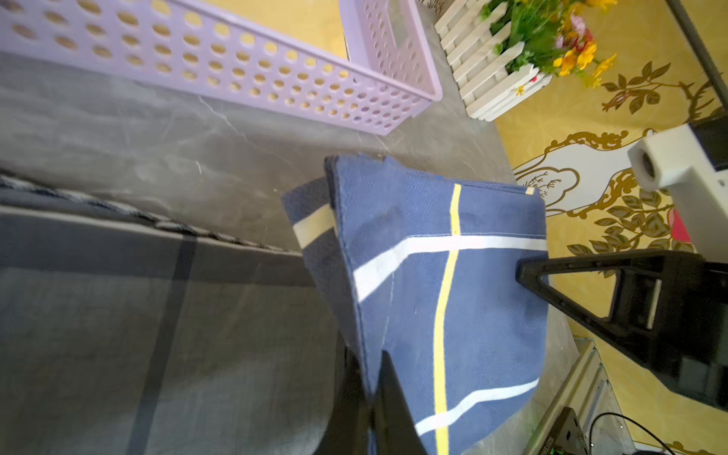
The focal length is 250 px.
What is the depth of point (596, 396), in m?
0.457
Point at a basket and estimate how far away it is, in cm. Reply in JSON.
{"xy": [180, 44], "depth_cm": 16.0}
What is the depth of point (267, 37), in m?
0.165
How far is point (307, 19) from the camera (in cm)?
28.4
